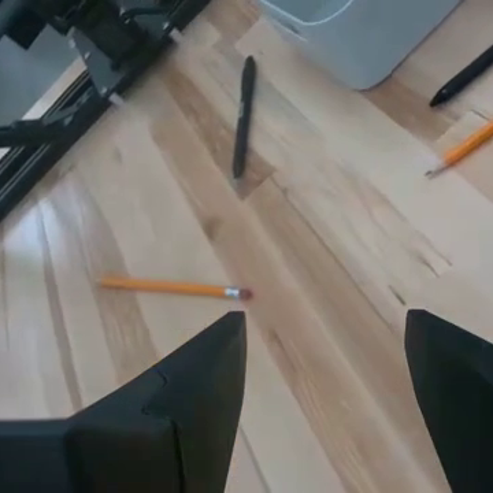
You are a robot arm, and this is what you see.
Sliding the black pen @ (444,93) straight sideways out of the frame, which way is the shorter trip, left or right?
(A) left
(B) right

(B)

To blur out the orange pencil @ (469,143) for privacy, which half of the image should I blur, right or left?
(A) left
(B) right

(B)

